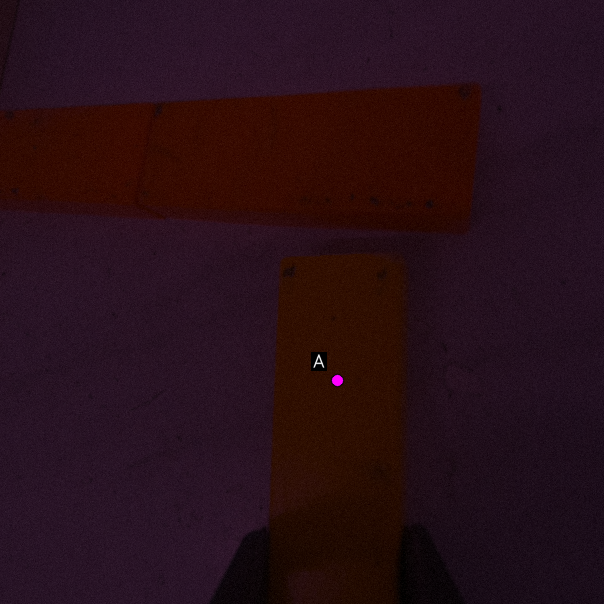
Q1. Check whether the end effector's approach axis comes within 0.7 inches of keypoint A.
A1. no

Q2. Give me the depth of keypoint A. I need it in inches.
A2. 3.4 inches

